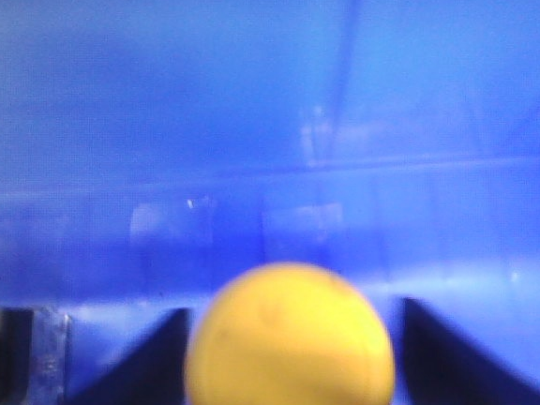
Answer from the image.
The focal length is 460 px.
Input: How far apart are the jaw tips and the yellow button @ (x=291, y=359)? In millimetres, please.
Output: 29 mm
